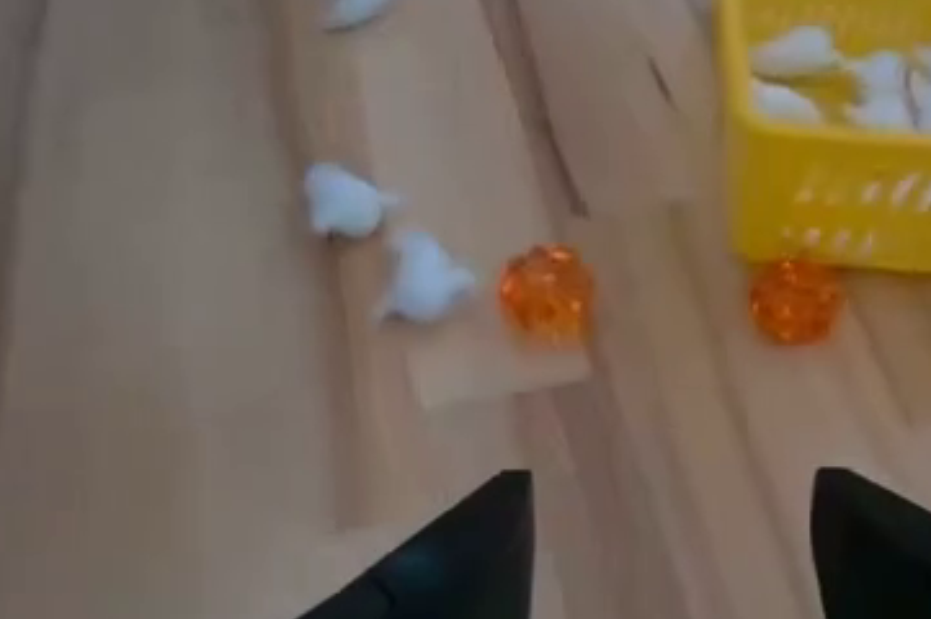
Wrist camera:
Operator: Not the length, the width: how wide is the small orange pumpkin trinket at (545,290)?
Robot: About 23 mm across.
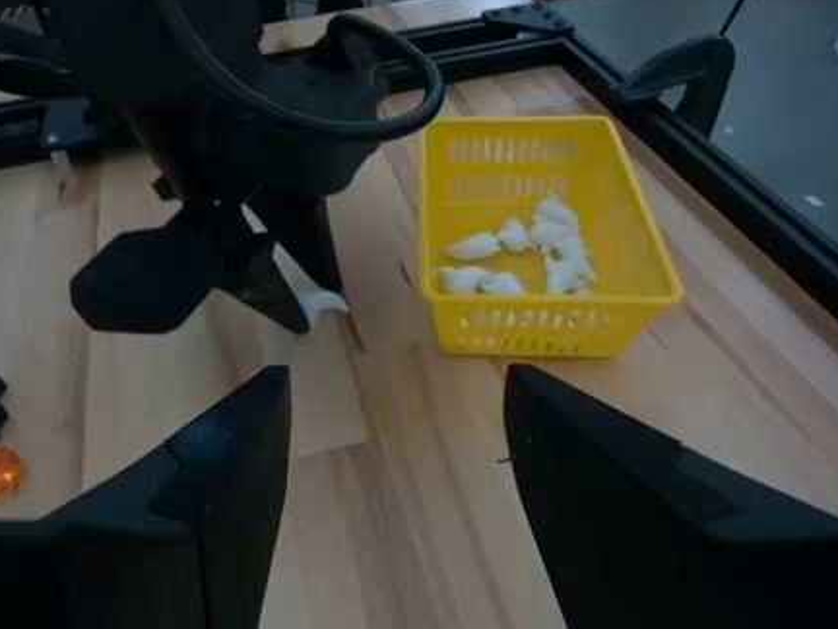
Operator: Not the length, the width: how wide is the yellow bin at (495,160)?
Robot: About 125 mm across.
